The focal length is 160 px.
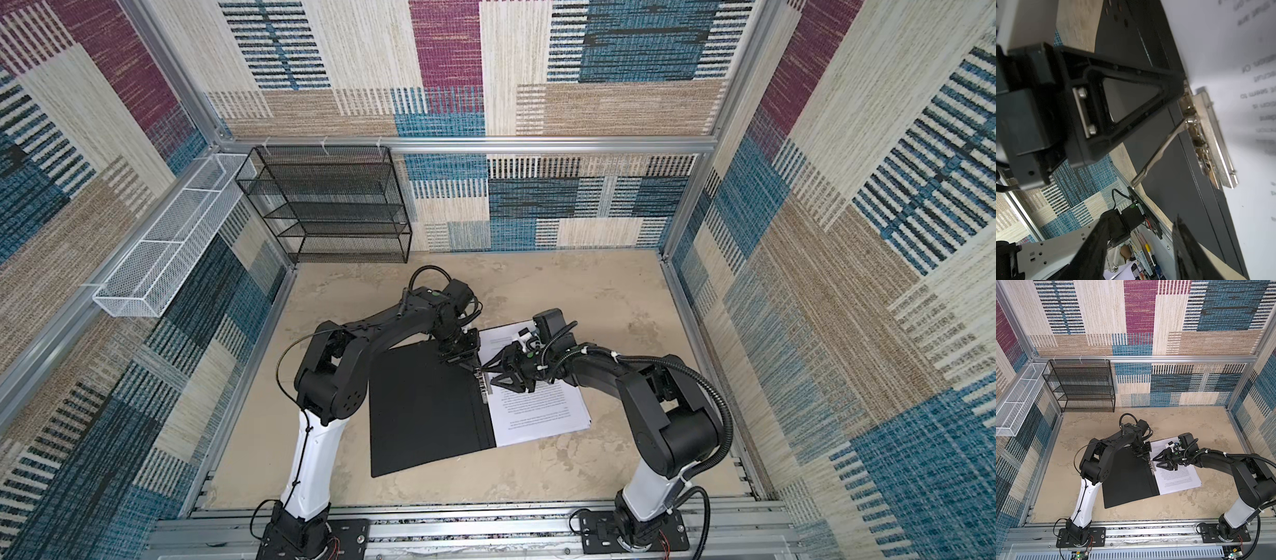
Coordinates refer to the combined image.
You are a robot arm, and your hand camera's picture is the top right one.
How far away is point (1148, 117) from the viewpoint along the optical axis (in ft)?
0.370

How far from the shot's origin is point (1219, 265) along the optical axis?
203mm

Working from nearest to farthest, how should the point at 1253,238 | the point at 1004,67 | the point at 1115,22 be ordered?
the point at 1004,67
the point at 1253,238
the point at 1115,22

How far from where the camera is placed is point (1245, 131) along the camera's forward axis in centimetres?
9.4

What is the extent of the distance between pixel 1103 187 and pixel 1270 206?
2.483 ft

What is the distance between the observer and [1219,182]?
0.135 m

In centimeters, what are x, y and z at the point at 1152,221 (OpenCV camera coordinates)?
(4.6, 21.1, 43.8)

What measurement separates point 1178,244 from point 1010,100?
0.344ft

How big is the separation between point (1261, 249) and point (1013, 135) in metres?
0.189

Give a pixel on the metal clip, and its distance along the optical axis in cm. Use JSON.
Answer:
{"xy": [1217, 140], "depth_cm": 11.4}

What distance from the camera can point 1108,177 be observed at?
796mm

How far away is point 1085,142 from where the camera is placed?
3.85 inches

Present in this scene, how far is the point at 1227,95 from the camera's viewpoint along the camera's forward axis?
0.094 m

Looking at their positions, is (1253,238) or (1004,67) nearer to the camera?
(1004,67)

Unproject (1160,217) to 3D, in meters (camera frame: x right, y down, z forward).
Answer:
(0.059, 0.172, 0.373)

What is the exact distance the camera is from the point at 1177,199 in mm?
235

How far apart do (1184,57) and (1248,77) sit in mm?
46

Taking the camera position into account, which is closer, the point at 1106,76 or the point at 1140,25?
the point at 1106,76
